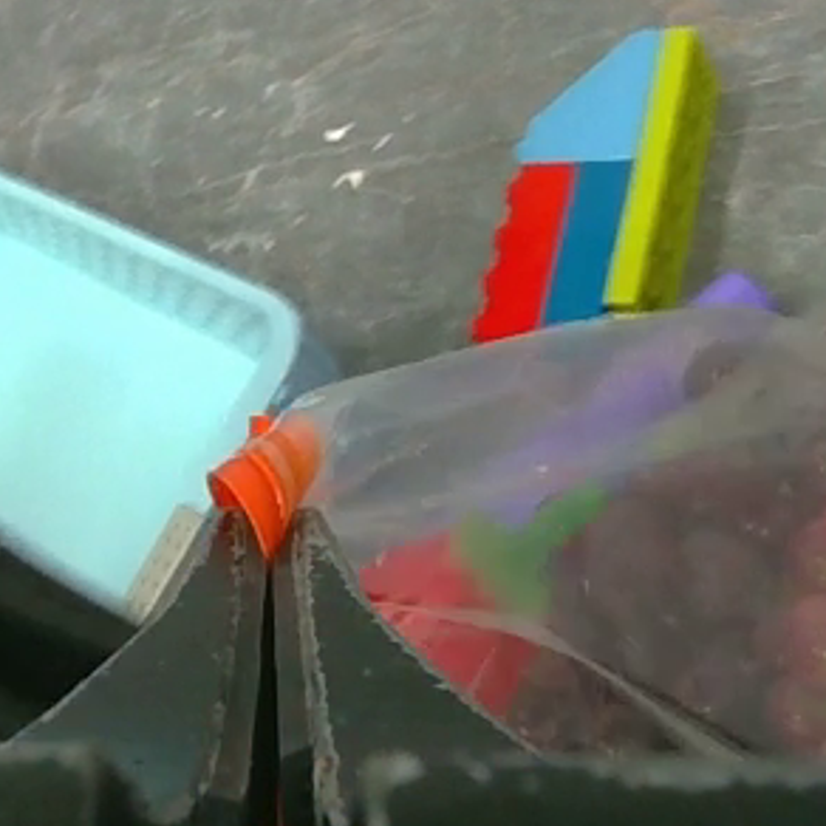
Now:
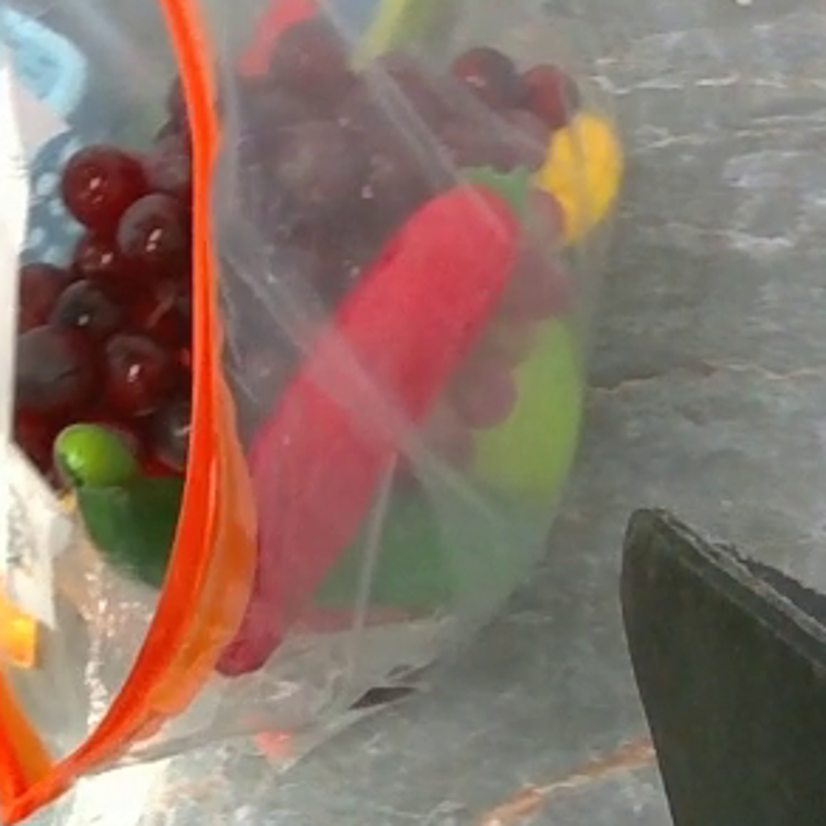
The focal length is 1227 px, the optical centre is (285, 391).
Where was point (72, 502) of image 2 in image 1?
moved
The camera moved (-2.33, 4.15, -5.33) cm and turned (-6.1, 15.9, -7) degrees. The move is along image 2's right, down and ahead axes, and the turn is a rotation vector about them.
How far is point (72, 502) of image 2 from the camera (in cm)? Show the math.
Same point in image 1: it moved, so can't triangulate
Estimated depth ~ 23.3 cm
